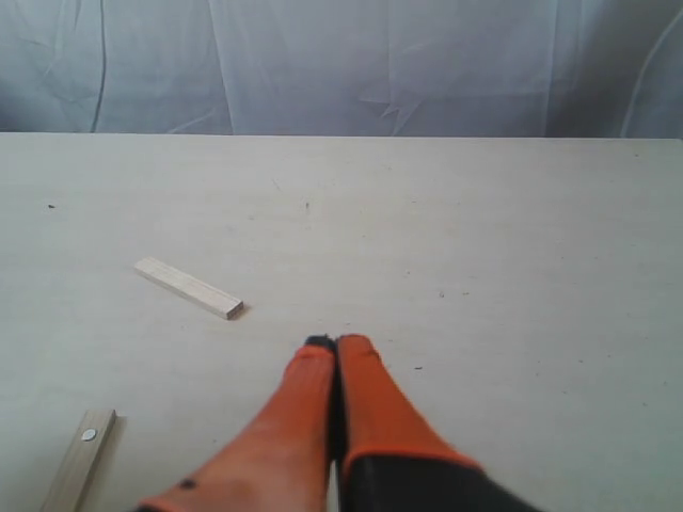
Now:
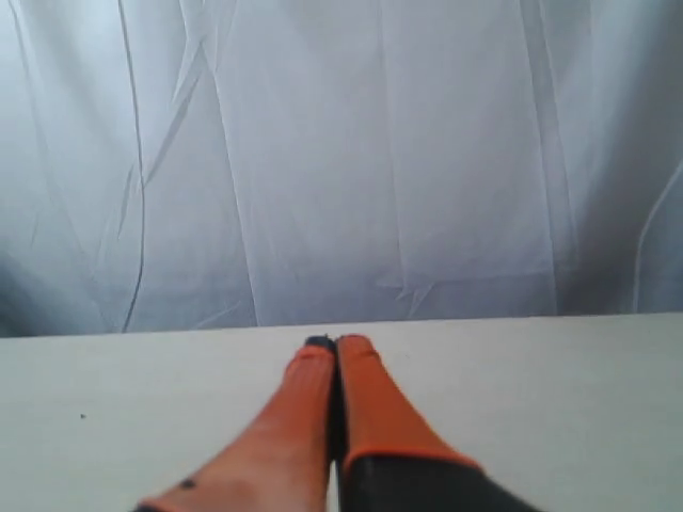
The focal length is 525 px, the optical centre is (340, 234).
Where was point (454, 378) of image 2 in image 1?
[433, 192]
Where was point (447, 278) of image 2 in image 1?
[436, 95]
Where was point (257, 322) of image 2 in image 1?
[233, 130]
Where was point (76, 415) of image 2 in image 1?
[46, 209]
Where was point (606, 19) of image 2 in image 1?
out of view
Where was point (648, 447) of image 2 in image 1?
[616, 260]
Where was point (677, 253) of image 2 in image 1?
[679, 79]
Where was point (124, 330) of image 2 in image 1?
[92, 130]
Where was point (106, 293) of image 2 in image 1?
[68, 92]
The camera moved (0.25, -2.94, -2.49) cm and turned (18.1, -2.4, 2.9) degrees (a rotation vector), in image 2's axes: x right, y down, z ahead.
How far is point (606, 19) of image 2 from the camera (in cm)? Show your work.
In image 1: out of view, so can't triangulate
Depth by eye ≈ 64.8 cm
